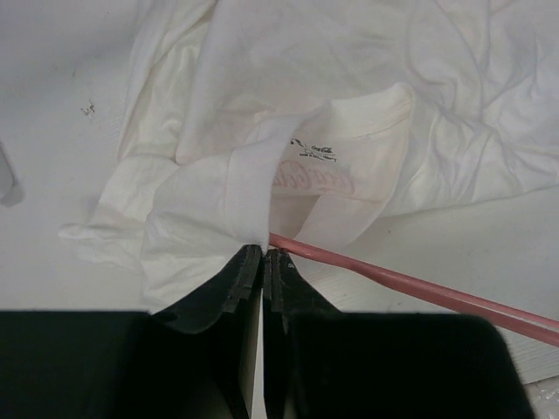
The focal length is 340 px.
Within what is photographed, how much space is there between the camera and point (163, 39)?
317 millimetres

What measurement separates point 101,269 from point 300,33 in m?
0.30

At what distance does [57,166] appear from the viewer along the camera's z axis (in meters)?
0.34

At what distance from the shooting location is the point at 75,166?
34.4 cm

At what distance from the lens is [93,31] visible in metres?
0.32

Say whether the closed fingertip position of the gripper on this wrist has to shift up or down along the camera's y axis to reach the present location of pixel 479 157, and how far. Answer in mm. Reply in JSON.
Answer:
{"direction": "up", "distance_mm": 62}

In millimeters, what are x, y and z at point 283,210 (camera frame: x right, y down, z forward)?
(5, -3, 219)

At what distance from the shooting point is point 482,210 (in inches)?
12.39

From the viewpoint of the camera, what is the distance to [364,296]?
337 mm

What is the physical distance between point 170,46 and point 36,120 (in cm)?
15.8

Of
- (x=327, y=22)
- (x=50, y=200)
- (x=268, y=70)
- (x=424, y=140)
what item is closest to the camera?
(x=424, y=140)

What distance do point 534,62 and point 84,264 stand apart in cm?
47.0

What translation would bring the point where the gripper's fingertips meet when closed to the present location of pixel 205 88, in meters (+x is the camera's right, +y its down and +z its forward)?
(-0.057, -0.129, 0.152)

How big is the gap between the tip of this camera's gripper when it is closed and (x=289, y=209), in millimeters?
75

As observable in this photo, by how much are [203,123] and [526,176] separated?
0.30 m

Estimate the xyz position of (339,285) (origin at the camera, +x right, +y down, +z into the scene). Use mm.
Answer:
(63, 70, 338)

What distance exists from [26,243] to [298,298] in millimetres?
387

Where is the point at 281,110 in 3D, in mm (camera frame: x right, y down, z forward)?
(5, -98, 319)

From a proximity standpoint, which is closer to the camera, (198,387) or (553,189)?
(198,387)

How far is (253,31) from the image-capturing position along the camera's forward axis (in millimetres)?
299

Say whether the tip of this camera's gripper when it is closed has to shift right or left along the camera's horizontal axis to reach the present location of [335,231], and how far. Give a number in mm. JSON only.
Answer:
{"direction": "right", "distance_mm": 43}

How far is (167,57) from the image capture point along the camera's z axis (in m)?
0.32

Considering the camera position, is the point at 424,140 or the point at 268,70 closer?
the point at 424,140

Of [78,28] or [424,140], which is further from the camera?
[78,28]

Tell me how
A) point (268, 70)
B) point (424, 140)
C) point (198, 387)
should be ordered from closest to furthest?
1. point (198, 387)
2. point (424, 140)
3. point (268, 70)

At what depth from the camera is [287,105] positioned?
1.043 feet

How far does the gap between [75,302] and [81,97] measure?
0.706 ft
